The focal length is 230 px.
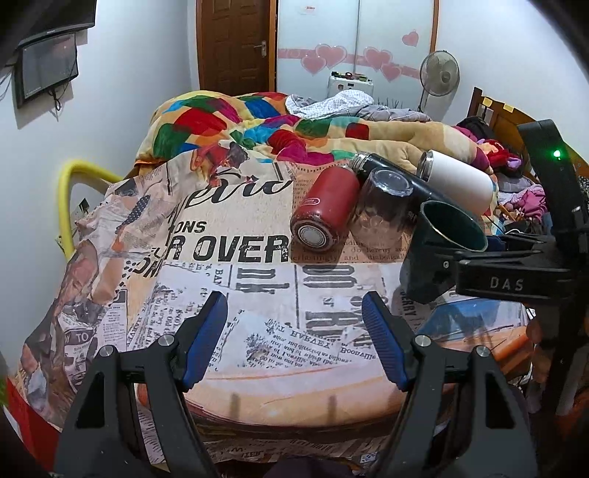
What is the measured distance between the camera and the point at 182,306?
8.56 inches

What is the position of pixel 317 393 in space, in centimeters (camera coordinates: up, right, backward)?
(-13.7, 2.0, -16.3)

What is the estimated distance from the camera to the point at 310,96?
1812 millimetres

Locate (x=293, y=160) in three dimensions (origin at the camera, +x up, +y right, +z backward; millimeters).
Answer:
(198, -2, -564)

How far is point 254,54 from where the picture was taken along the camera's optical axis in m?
1.888

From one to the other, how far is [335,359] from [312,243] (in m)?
0.127

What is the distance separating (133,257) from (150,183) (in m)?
0.293

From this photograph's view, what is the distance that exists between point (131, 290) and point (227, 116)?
67.2cm

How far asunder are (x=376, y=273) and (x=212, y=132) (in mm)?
604

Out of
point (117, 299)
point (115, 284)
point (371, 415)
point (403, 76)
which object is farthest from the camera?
point (403, 76)

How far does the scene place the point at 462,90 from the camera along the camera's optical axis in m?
1.178

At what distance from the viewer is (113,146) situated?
103.2 centimetres

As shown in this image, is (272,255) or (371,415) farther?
(272,255)

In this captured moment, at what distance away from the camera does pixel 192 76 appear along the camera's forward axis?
6.521 feet

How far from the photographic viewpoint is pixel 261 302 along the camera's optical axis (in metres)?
0.225

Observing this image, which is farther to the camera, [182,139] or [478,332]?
[182,139]

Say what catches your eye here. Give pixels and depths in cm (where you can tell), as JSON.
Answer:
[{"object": "wooden door", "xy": [236, 44]}, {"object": "newspaper-print cloth", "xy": [228, 235], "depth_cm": 28.9}, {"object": "patchwork quilt", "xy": [258, 125], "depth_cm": 79.4}, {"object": "standing fan", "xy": [440, 74], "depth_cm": 112.2}]

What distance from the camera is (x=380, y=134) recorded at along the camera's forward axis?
2.229 ft
